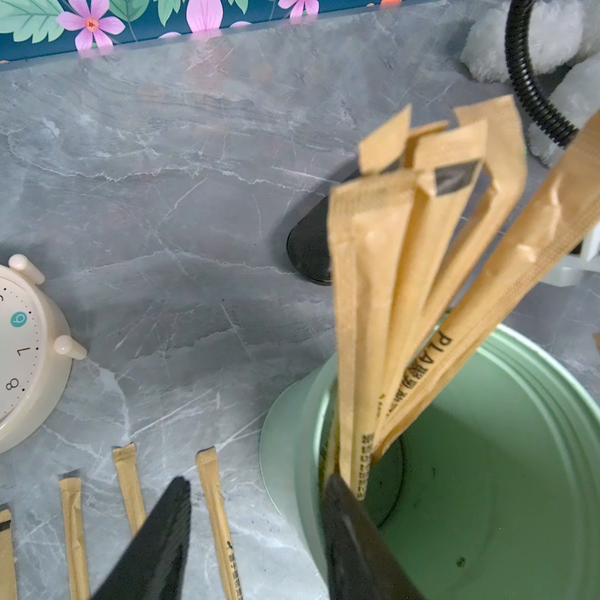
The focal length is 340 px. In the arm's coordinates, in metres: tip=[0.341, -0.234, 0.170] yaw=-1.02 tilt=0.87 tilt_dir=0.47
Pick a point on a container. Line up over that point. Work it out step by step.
Container: pixel (543, 478)
Spot straight below the gripper: (242, 468)
Error right in the image ≈ 0.103 m
Error up in the image ≈ 0.002 m
Image right, in the arm's axes = (cos(yaw), sin(yaw)) = (cos(-1.02), sin(-1.02)) = (0.523, -0.852)
Image up, in the arm's axes = (-sin(yaw), cos(yaw)) = (0.852, 0.523)
Move = error right × image right + error up × image up = 0.103 × (0.523, -0.852) + 0.002 × (0.852, 0.523) = (0.056, -0.087) m
Goal = tip + move = (0.341, -0.234) + (0.056, -0.087) = (0.397, -0.321) m
Distance to move = √(0.056² + (-0.087)²) = 0.103 m
Lined up before moving (within 0.02 m)? 0.103 ≥ 0.02, so no
